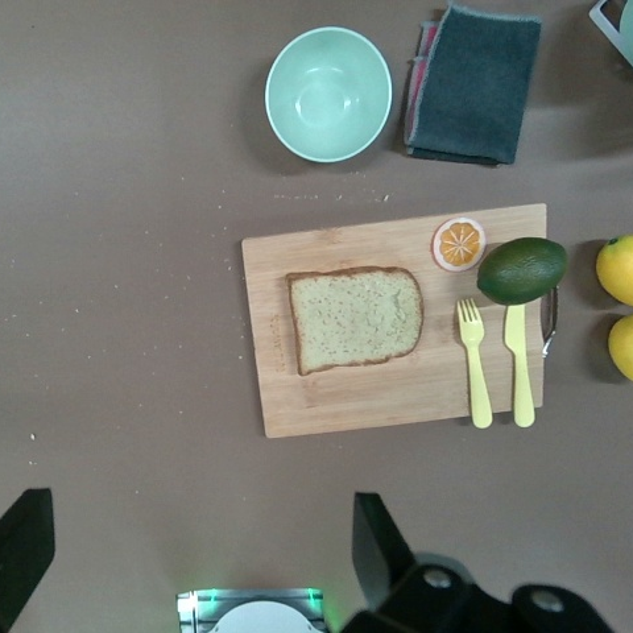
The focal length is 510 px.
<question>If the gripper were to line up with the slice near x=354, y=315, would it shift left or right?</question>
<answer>I'm going with right.</answer>
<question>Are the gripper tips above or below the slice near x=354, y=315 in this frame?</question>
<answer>In the frame, the gripper tips are below the slice near x=354, y=315.</answer>
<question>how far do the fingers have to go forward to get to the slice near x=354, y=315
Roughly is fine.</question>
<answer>Approximately 16 in.</answer>
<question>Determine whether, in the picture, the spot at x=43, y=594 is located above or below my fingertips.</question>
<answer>In the picture, the spot at x=43, y=594 is below the fingertips.</answer>
